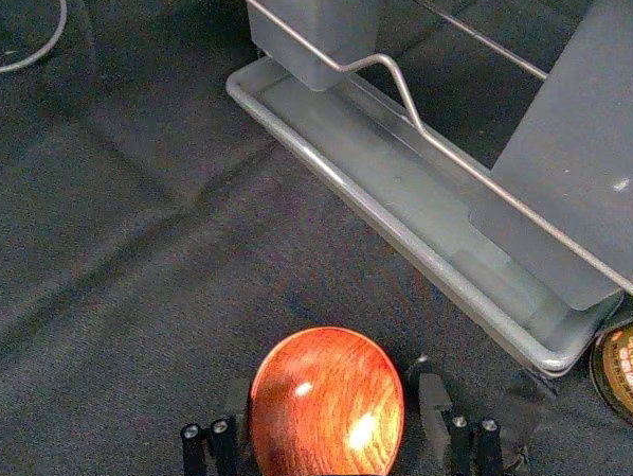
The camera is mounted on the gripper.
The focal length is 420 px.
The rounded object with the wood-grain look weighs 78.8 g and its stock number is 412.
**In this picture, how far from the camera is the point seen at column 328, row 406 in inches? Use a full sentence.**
The distance from the camera to the point seen at column 328, row 406 is 6.8 inches.

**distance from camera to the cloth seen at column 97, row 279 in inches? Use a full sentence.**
The distance between the lens and the cloth seen at column 97, row 279 is 8.3 inches.

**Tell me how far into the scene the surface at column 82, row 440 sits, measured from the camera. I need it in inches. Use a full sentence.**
The z-distance from the camera to the surface at column 82, row 440 is 7.1 inches.

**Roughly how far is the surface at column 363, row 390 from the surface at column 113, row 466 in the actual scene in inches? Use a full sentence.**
The segment joining the surface at column 363, row 390 and the surface at column 113, row 466 has a length of 4.4 inches.

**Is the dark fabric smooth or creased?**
Creased

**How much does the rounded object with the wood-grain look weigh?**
It weighs 78.8 g.

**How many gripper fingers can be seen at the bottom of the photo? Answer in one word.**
Two

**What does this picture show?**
A gripper is at a shiny, rounded orange-red object with a wood-grain look, on dark fabric near a long grey tray and metal wire rack.

